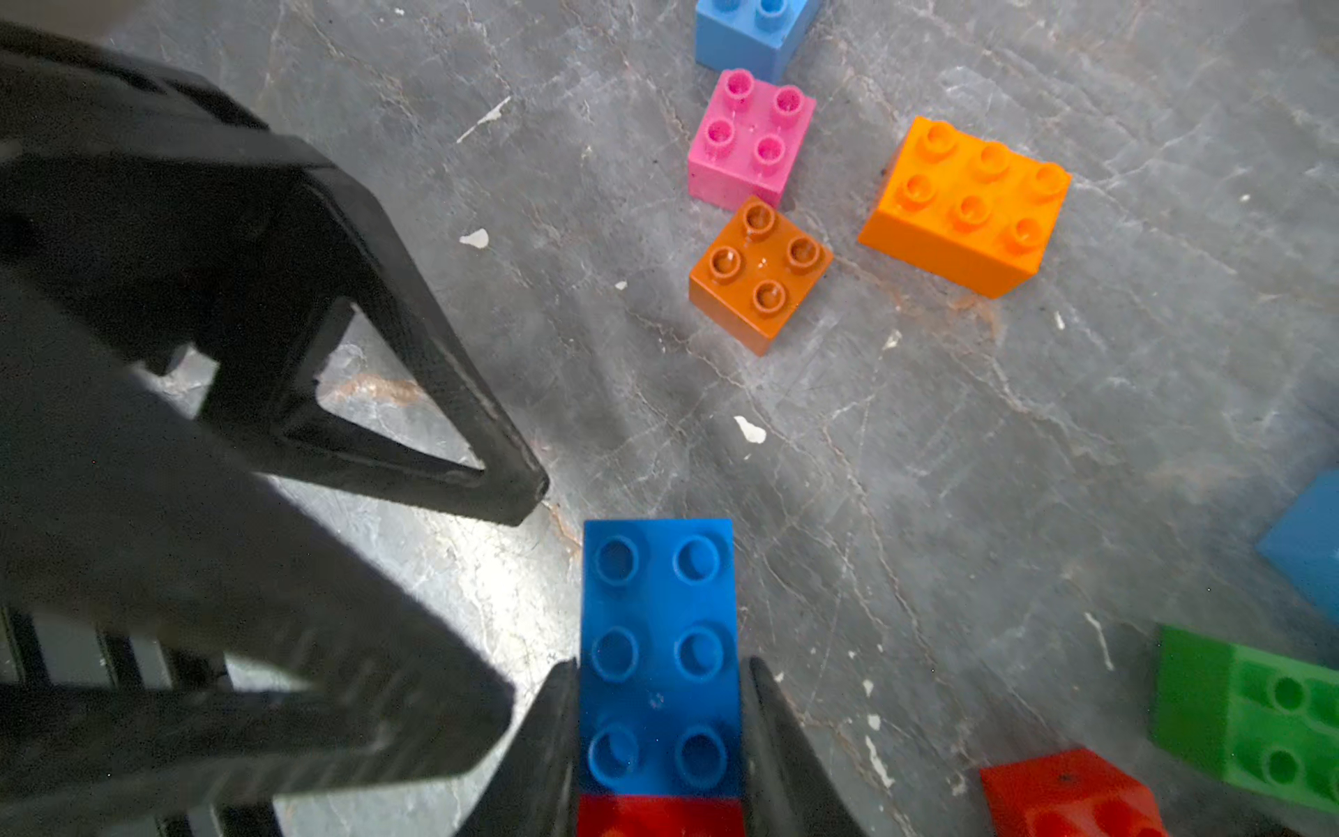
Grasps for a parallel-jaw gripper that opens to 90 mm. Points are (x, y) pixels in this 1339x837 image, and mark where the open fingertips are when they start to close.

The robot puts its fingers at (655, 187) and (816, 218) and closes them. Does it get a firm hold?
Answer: Yes

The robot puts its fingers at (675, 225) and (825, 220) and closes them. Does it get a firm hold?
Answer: Yes

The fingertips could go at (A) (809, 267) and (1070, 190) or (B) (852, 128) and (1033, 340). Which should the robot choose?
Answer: B

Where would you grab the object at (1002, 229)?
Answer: [[844, 163], [1059, 285]]

